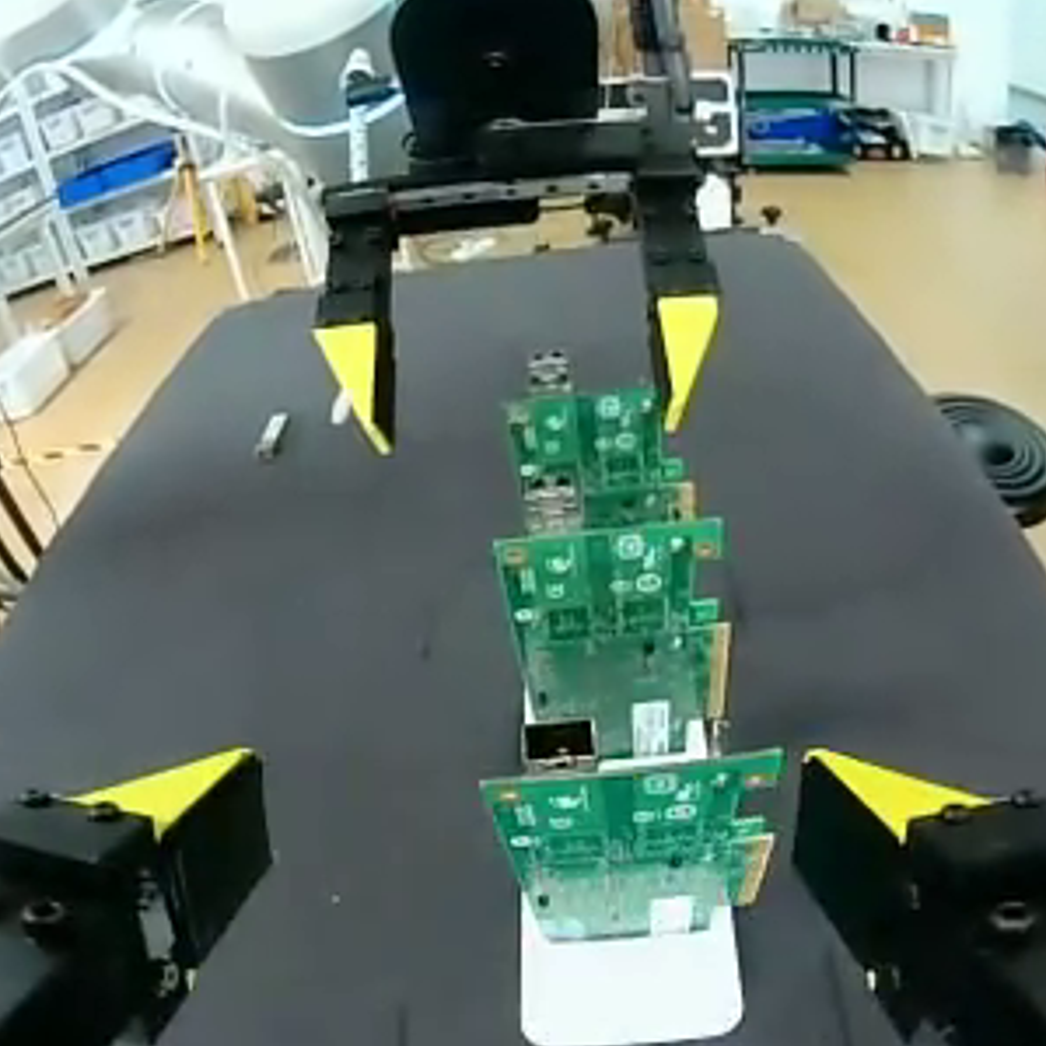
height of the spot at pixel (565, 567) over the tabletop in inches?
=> 5.2 inches
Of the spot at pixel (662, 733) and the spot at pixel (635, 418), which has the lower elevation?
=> the spot at pixel (662, 733)
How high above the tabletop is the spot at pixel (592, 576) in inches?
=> 5.1 inches
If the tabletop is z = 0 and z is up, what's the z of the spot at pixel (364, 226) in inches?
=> 8.4 inches
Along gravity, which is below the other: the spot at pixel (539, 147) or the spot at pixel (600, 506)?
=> the spot at pixel (600, 506)
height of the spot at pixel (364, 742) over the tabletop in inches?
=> 0.0 inches
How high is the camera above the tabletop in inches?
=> 11.1 inches
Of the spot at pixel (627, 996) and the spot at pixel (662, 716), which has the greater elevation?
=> the spot at pixel (662, 716)
